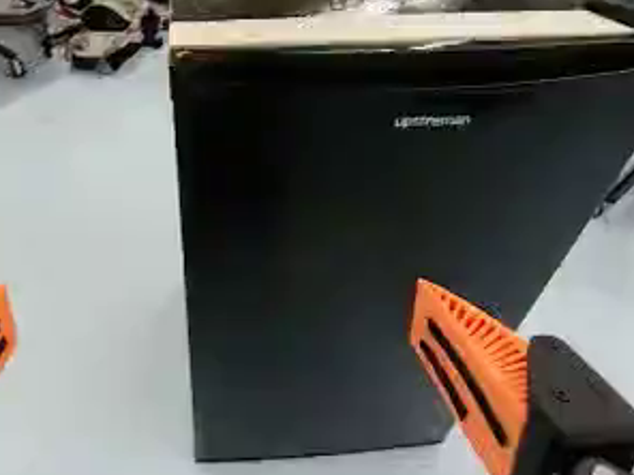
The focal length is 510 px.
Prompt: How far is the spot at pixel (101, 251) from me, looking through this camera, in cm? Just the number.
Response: 122.3

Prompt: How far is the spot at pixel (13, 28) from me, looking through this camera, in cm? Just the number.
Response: 199.8

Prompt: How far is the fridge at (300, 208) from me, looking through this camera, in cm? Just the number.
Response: 52.4

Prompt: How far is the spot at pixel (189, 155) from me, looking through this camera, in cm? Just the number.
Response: 45.1

